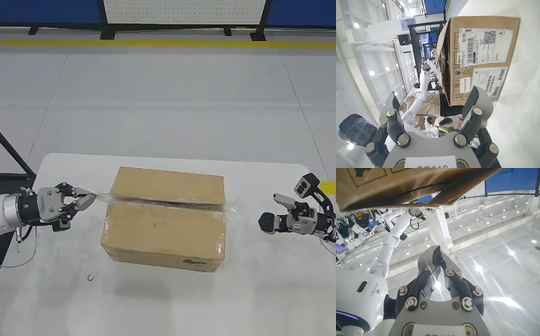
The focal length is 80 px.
[INFO] the box at pixel 479,56 camera range: 18.2 centimetres
[INFO] camera distance difference the point at 506,111 vs the point at 449,24: 6.5 centimetres
[INFO] the point at 512,43 depth beyond the point at 397,122: 9.7 centimetres
[INFO] camera-to-point at 474,48 distance: 17.4 centimetres
[INFO] lens-to-point at 454,42 distance: 16.7 centimetres
[INFO] the point at 477,98 distance to camera: 8.2 centimetres
